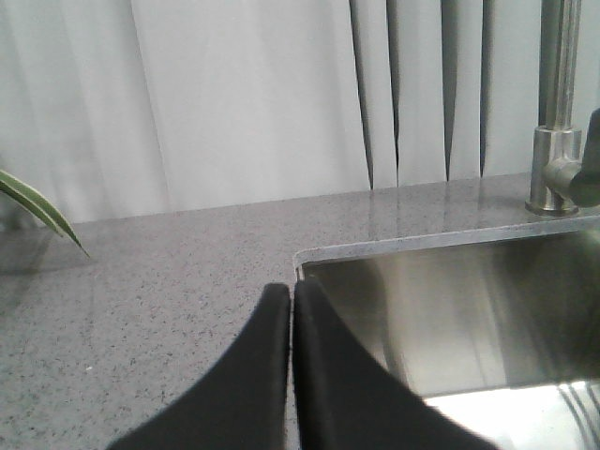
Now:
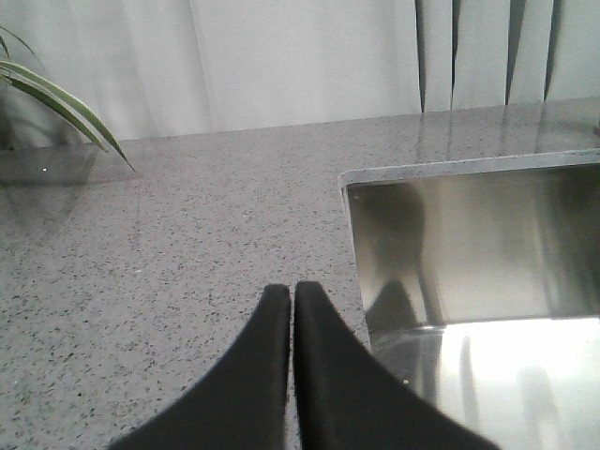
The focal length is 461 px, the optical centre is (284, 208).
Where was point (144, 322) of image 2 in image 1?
[94, 426]
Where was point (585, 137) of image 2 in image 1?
[518, 212]
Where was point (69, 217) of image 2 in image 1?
[18, 309]
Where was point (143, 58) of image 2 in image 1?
[101, 143]
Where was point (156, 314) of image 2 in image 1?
[106, 417]
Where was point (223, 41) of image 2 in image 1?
[180, 127]
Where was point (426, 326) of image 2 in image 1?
hidden
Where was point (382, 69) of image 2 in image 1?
[331, 151]
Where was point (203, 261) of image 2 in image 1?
[157, 353]
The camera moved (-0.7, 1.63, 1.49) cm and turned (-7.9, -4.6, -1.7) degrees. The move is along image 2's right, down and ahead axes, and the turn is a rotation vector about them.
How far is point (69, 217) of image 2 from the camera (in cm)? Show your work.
In image 1: (18, 309)
Lens distortion: small
Corrected for the turn = (18, 309) rotated by (7.9, 4.6, 1.7) degrees = (68, 234)
Disparity in y = 234 - 217 = 17 px
Pixels from centre = 234 - 208 = 26 px
Depth = (focal length * move down - pixels from centre * move ahead) / disparity = (461 * 1.63 - 26 * 1.49) / 17 = (751.43 - 38.74) / 17 = 712.69 / 17 = 41.9 cm
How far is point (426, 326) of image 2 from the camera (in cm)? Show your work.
In image 1: hidden, so can't triangulate
Depth by eye ~ 50.3 cm
